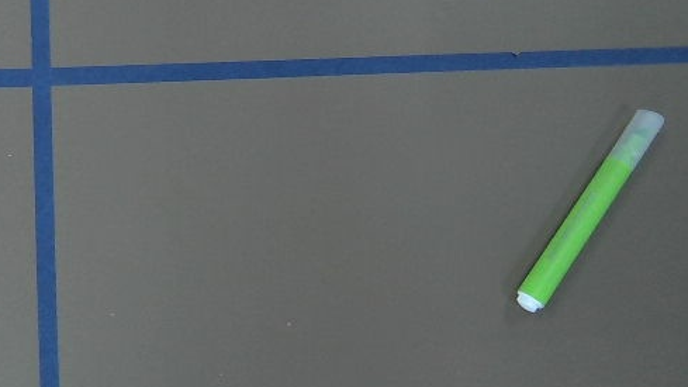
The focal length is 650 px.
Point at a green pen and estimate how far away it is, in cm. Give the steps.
Pixel: (538, 289)
Edge pixels: (524, 308), (654, 113)
Apparent size = sqrt((654 - 524)^2 + (308 - 113)^2) = 234 px
Physical size: about 13.5 cm
Distance = focal length * physical size / apparent size = 650 * 13.5 / 234 = 37.5 cm
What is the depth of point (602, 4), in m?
0.386
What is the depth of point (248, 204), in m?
0.364
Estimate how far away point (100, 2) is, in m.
0.364
